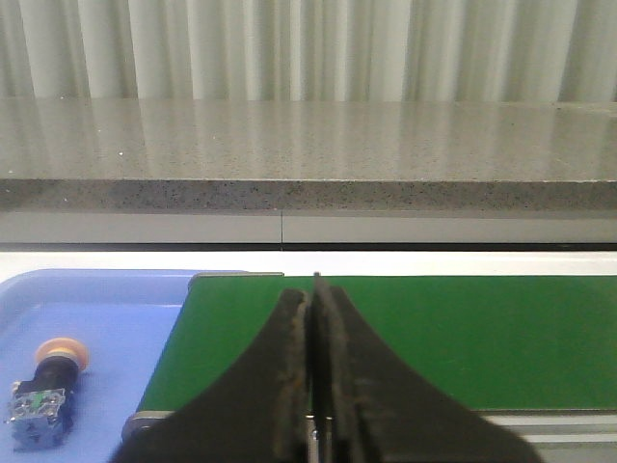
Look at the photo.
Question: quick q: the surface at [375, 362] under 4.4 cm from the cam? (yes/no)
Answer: no

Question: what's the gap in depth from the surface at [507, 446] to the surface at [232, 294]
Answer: 31.7 cm

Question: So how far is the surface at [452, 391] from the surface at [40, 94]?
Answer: 111.6 cm

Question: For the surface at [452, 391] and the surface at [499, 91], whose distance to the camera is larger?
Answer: the surface at [499, 91]

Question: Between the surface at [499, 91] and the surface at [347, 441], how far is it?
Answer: 113.2 cm

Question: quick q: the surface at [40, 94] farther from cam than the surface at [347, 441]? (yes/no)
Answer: yes

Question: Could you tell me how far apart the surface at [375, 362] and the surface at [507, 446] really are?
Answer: 2.8 cm

